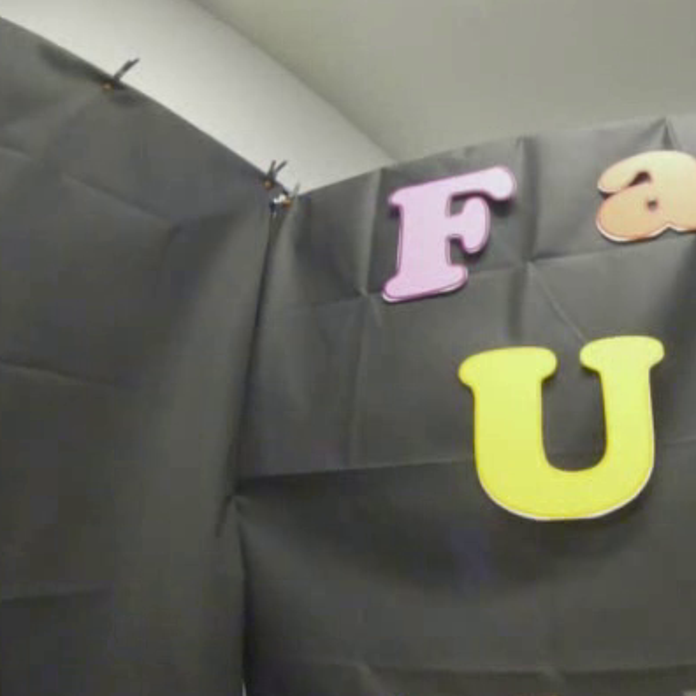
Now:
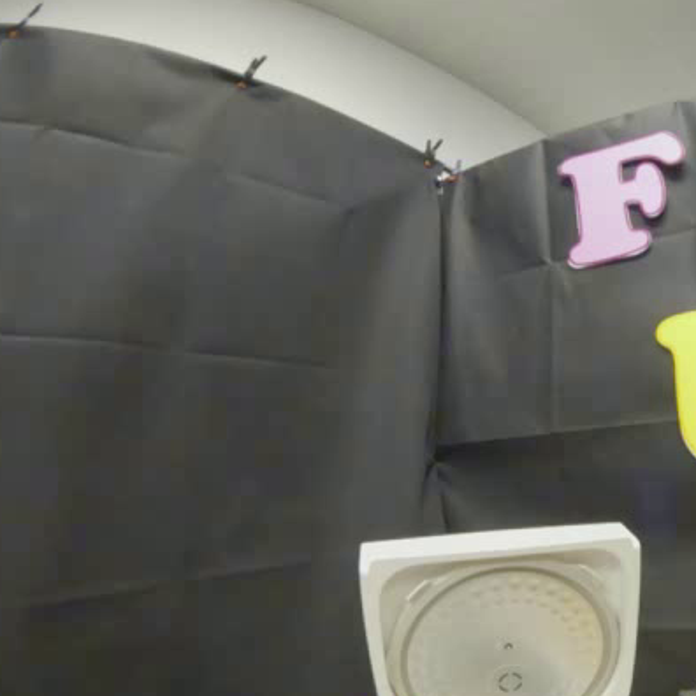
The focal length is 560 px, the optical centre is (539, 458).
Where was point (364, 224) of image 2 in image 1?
[189, 242]
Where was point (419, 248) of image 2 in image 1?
[241, 271]
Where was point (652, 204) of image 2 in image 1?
[474, 239]
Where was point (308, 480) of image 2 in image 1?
[104, 506]
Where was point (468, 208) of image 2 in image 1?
[296, 233]
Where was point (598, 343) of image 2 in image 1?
[402, 379]
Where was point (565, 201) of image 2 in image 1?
[389, 232]
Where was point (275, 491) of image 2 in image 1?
[71, 515]
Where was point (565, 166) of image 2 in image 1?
[396, 196]
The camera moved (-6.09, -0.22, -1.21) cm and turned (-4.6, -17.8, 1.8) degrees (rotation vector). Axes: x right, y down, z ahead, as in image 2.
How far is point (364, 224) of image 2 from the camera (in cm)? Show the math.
Same point in image 1: (189, 242)
Lens distortion: too large to triangulate
Estimated depth ≈ 119.7 cm
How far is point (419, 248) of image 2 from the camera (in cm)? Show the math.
Same point in image 1: (241, 271)
Lens distortion: too large to triangulate
Estimated depth ≈ 134.8 cm
